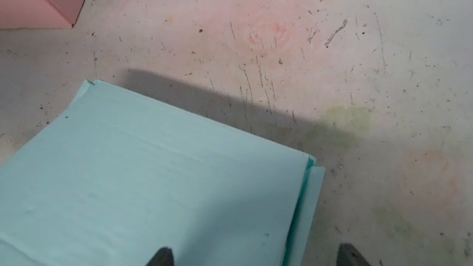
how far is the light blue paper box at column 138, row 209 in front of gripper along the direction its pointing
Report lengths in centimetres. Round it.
2
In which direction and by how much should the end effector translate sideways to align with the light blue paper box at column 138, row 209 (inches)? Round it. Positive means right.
-2
